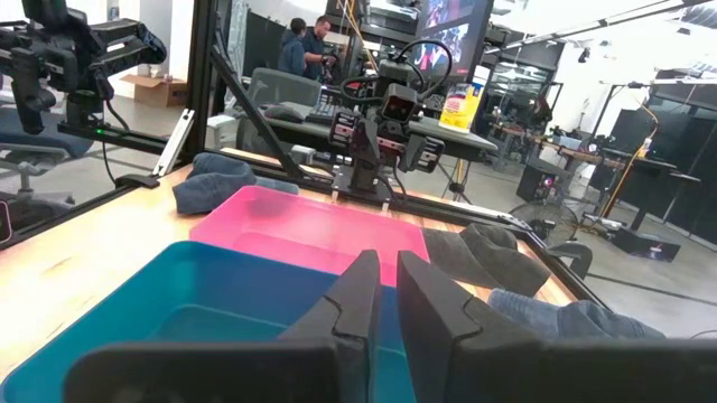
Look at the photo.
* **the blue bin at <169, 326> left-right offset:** Left: 7.3 in
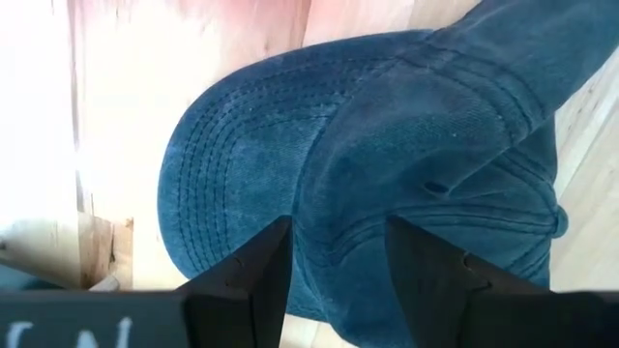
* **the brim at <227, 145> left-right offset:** Left: 1.9 in
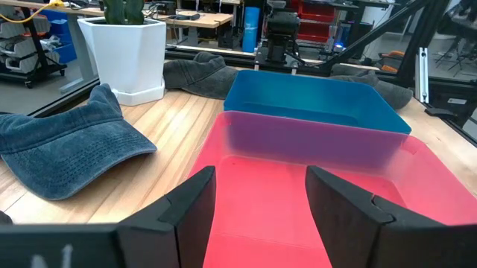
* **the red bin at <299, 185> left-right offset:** Right: 2.6 in
